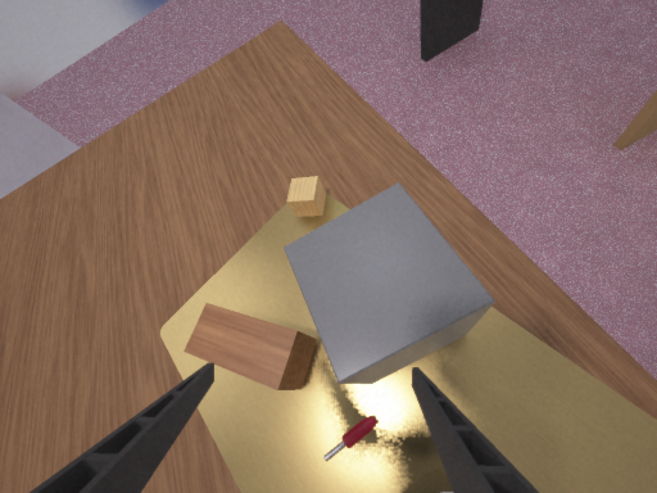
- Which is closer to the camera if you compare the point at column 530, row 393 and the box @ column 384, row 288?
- The box @ column 384, row 288
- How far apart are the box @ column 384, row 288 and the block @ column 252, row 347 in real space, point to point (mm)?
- 117 mm
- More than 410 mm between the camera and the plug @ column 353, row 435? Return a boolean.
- False
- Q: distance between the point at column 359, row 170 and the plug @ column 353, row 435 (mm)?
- 236 mm
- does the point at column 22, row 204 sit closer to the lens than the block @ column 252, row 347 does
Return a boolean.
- False
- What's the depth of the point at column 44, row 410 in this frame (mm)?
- 282 mm
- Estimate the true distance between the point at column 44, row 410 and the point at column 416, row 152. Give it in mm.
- 460 mm
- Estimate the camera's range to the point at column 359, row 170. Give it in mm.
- 296 mm
